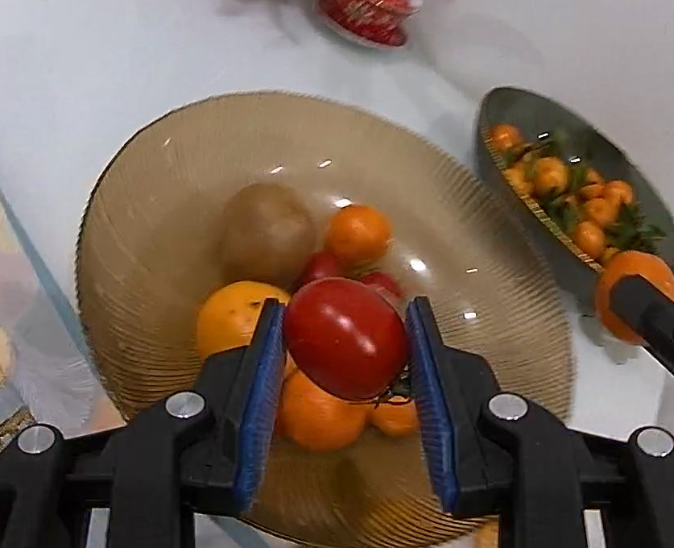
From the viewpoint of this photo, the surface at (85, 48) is 36 centimeters away.
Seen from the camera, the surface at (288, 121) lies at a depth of 31 centimeters.
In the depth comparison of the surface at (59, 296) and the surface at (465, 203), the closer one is the surface at (59, 296).
